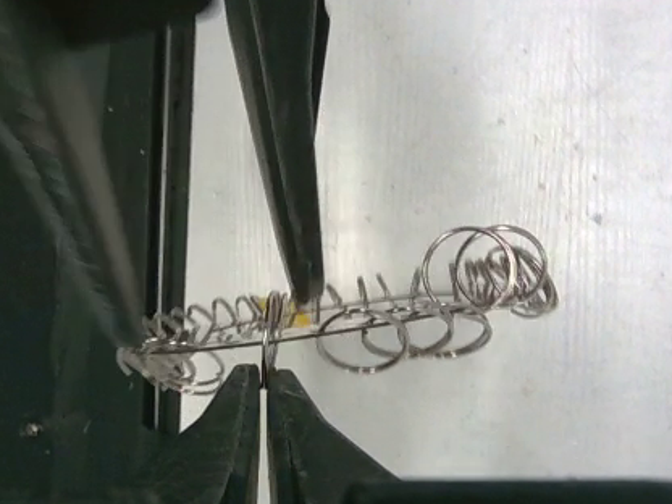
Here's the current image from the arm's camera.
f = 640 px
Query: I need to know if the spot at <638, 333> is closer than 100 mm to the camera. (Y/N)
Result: N
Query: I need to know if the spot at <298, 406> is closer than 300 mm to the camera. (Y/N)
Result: Y
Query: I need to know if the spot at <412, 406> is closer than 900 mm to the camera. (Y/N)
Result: Y
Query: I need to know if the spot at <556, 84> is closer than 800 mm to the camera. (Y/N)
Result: Y
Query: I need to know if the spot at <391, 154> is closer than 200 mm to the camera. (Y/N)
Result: N
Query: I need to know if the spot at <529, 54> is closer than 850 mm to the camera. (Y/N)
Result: Y
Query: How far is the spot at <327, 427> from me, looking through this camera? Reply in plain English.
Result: It's 102 mm away.
